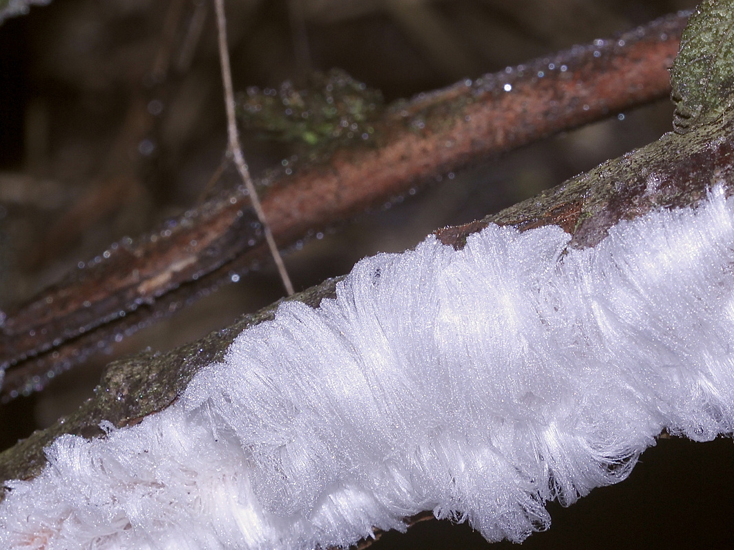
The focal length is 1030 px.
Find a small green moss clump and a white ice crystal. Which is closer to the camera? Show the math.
Small green moss clump: at (312, 110), depth ≈ 11.7 cm
White ice crystal: at (451, 399), depth ≈ 8.1 cm
Depths: 8.1 < 11.7
Closer to the camera: white ice crystal
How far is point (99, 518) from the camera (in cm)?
8.9
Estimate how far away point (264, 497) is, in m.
0.087
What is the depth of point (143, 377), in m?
0.090
